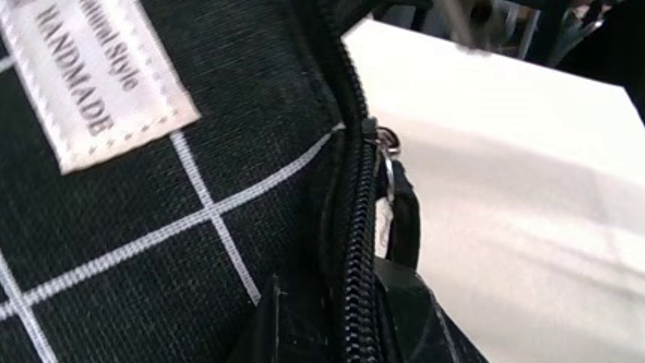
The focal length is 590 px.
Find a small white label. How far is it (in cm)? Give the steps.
Pixel: (95, 68)
Edges: (17, 65), (138, 3)
Apparent size = √((138 - 17)² + (65 - 3)²) = 136 px
Physical size ≈ 2.6 cm
Depth = focal length × physical size / apparent size = 590 × 2.6 / 136 = 11.3 cm
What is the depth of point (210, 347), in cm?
9.0
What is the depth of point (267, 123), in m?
0.103
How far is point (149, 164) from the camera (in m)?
0.100
